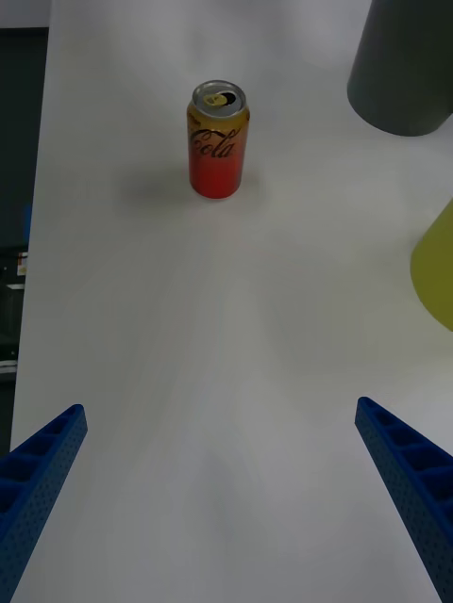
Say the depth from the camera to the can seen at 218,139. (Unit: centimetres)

37 cm

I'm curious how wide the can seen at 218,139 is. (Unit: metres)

0.06 m

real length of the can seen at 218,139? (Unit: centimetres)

13 cm

